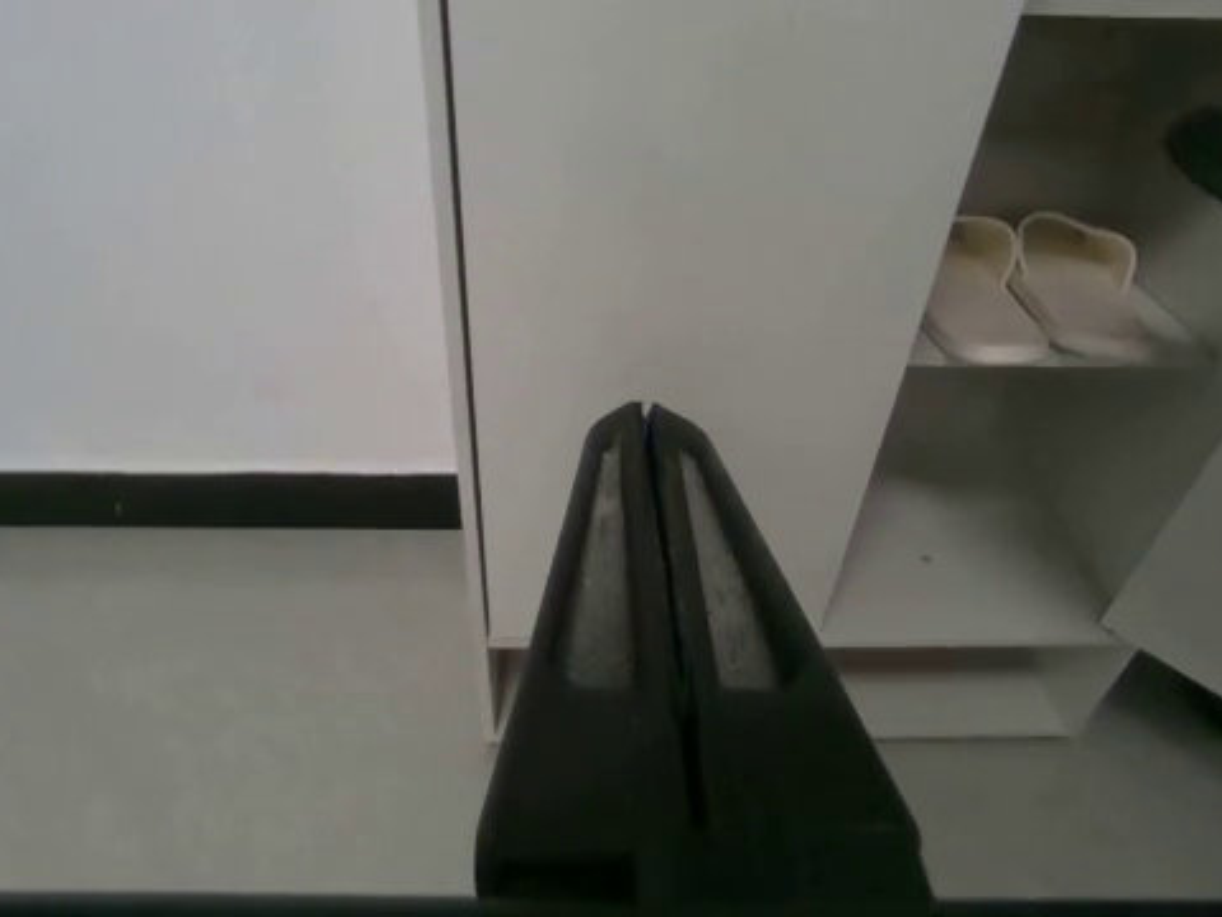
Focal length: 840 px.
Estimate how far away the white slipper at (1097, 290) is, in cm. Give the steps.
True size ≈ 11.3 cm
Endpoints: (1017, 271), (1158, 306)
Size in pixels = √((1158 - 1017)² + (306 - 271)²) = 145 px
Distance from the camera = focal length · true size / size in pixels = 840 · 11.3 / 145 = 65.5 cm
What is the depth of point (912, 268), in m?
0.452
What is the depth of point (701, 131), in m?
0.399
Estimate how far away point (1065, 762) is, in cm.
75.8
